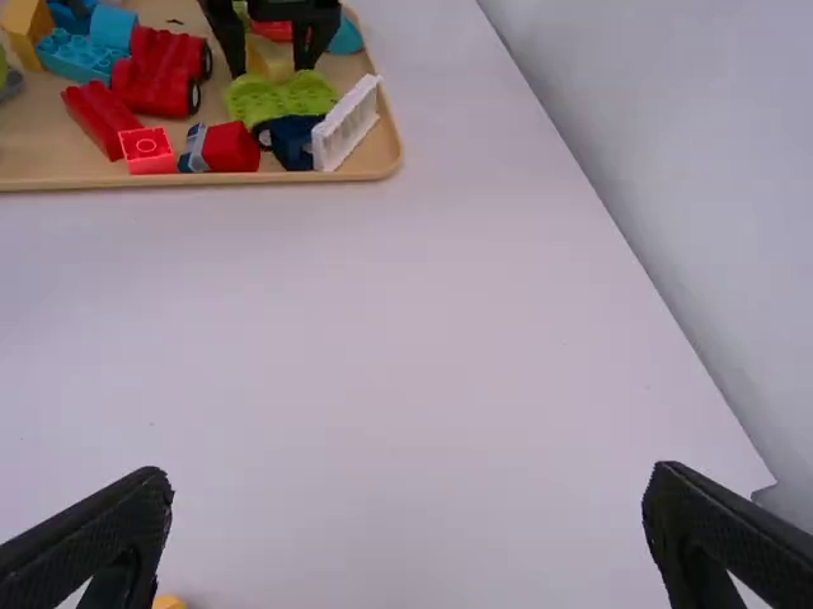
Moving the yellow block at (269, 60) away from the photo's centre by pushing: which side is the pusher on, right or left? right
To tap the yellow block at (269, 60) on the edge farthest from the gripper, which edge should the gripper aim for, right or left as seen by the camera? left
